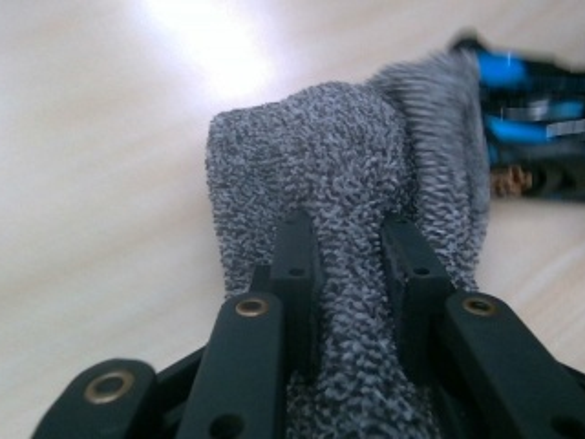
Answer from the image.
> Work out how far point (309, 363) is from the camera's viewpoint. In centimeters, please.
Close to 7.2 centimeters.
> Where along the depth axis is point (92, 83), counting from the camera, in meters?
About 0.212 meters from the camera.
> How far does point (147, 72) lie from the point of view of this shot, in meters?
Approximately 0.216 meters.
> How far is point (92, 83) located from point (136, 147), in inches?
Close to 2.3 inches.
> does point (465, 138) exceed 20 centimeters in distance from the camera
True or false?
False
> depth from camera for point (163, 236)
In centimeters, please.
Estimated at 15.8 centimeters.
